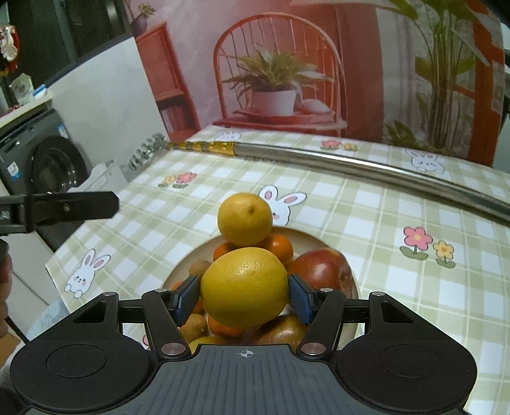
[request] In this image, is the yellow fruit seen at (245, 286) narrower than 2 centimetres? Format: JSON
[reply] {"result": false}
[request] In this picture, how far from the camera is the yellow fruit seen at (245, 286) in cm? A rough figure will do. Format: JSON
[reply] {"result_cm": 12}
